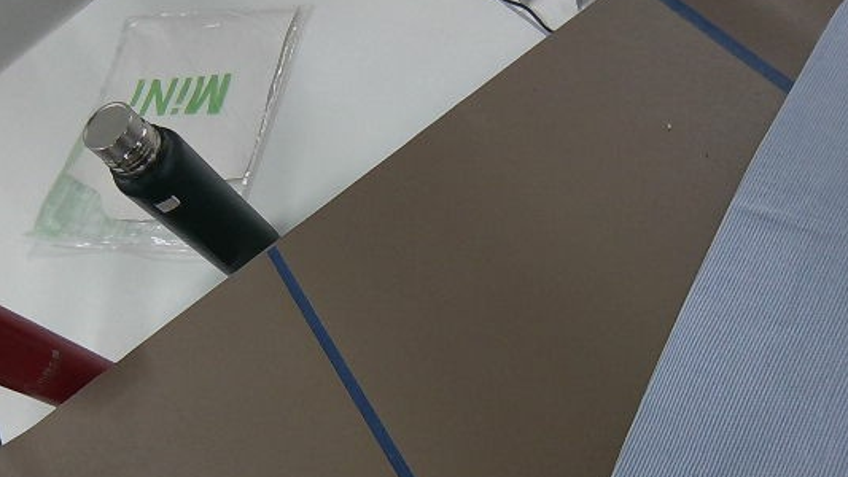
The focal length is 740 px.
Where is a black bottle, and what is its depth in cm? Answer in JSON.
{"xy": [161, 172], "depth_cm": 61.8}
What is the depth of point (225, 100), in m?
0.898
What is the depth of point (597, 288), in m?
0.546
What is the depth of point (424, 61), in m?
0.826
